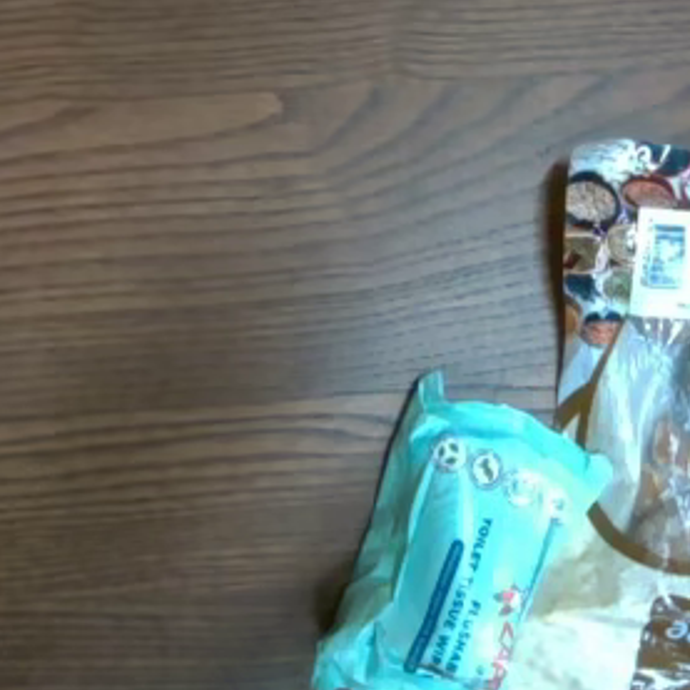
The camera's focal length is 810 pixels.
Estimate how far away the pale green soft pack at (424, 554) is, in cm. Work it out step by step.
Real size ≈ 6.4 cm
Edges: (367, 531), (531, 597)
Size in the image = √((531 - 367)² + (597 - 531)²) = 177 px
Depth = focal length × real size / size in the image = 810 × 6.4 / 177 = 29.3 cm
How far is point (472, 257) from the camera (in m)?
0.322
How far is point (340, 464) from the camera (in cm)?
31.6
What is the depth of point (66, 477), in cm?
31.2
